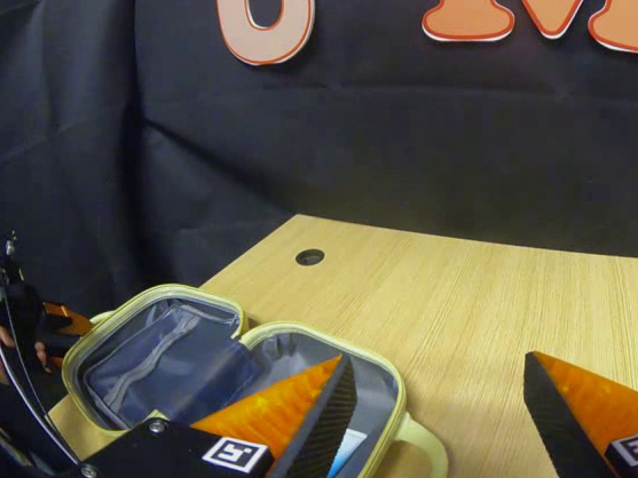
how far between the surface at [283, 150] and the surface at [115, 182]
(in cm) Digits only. 39.1
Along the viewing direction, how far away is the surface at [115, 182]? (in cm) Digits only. 72.5
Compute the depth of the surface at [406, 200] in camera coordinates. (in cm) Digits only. 62.2
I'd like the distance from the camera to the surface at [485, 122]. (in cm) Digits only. 44.2
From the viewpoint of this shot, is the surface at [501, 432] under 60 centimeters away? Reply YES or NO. YES
